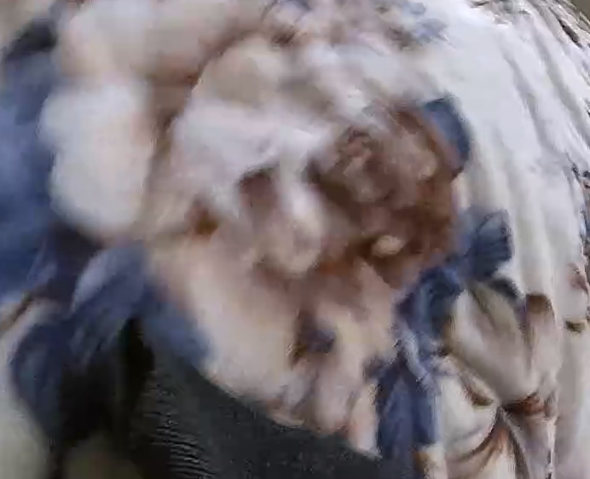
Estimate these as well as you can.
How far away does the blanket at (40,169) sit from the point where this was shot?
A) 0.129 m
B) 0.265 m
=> A)
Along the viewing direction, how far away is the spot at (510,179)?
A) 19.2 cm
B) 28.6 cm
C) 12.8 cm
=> B)
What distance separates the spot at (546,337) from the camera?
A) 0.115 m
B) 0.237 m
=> B)
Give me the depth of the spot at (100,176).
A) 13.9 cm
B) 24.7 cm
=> A)
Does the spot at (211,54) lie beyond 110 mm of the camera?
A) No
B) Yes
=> B)
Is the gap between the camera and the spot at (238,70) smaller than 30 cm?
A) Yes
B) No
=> A)
